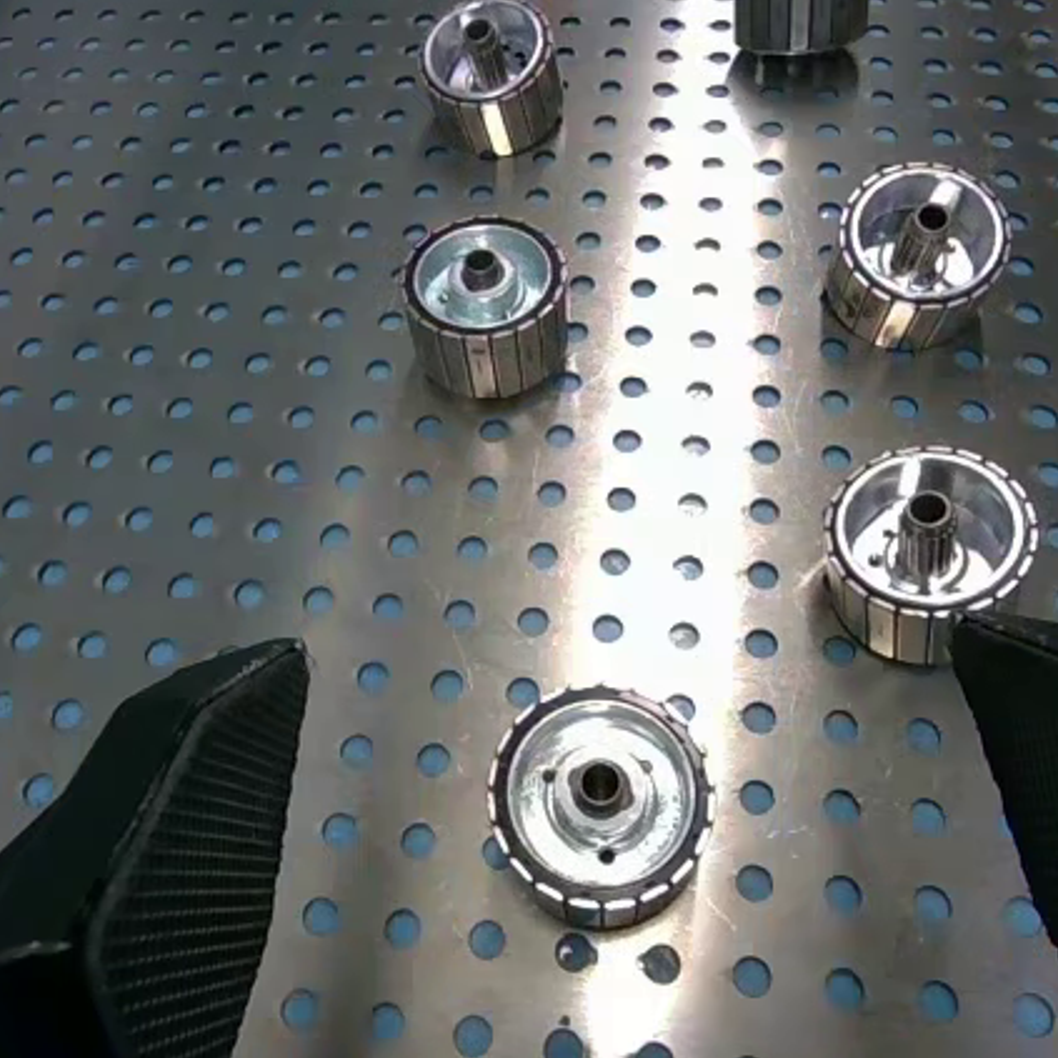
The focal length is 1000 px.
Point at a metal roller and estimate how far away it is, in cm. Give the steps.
Pixel: (491, 73)
Opposite edges: (473, 1), (511, 154)
Size in the image = √((511 − 473)² + (154 − 1)²) = 158 px
Physical size ≈ 4.0 cm
Distance = focal length × physical size / size in the image = 1000 × 4.0 / 158 = 25.3 cm
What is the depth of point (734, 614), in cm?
20.7
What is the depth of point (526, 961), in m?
0.179
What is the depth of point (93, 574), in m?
0.221
